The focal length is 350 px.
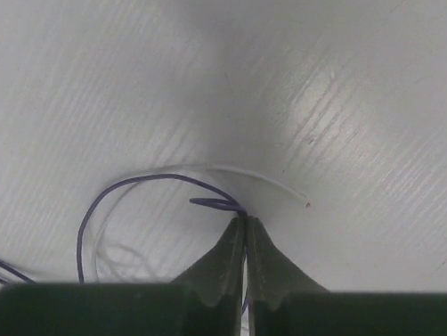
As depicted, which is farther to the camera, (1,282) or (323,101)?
(1,282)

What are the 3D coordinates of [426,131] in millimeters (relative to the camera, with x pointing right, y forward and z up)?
(86, 143, 16)

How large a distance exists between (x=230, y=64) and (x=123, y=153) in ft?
0.187

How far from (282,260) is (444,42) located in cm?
10.6

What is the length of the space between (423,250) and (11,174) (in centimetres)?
19.2

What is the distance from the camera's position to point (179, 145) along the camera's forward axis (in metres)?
0.147

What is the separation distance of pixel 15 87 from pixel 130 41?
1.91 inches

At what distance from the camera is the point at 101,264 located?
0.168 m

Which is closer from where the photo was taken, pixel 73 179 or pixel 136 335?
pixel 136 335

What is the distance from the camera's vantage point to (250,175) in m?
0.151

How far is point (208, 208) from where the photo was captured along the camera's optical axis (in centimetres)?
15.7

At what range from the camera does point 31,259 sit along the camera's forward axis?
168mm

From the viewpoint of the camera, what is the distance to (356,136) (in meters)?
0.144

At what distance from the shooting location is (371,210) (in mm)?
156

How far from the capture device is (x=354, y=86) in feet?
0.450

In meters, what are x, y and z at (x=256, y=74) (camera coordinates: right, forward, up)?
(0.013, 0.137, 0.036)
